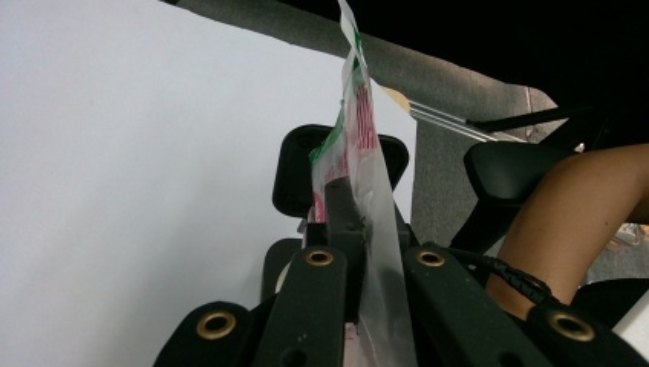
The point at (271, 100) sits 39.0 cm from the camera.
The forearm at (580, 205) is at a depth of 28.5 cm.
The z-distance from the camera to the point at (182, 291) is 26.9 cm.
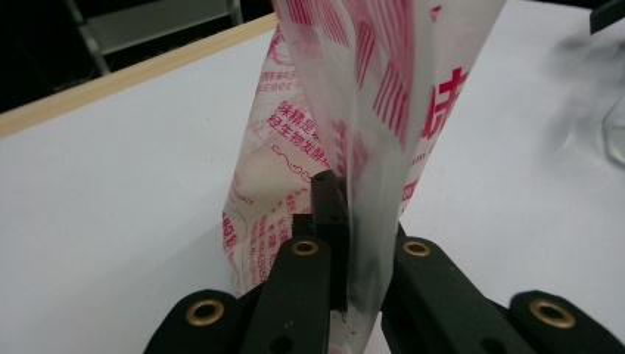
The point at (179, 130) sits 28.1 cm from the camera.
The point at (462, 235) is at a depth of 19.7 cm.
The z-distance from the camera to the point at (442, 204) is 21.4 cm.
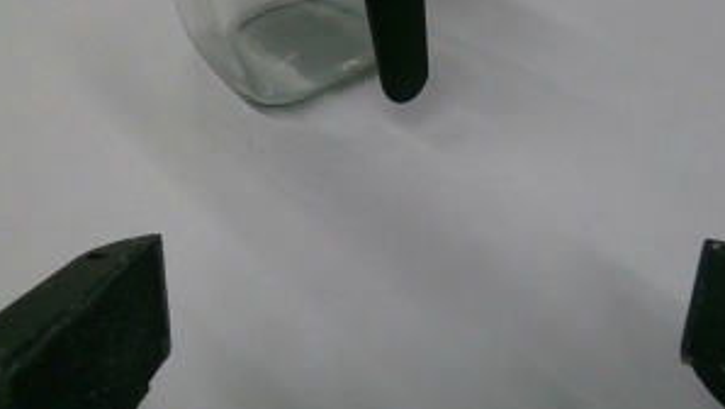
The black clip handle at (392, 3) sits 13.7 cm from the camera.
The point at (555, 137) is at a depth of 16.9 cm.
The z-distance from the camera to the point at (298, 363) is 12.9 cm.
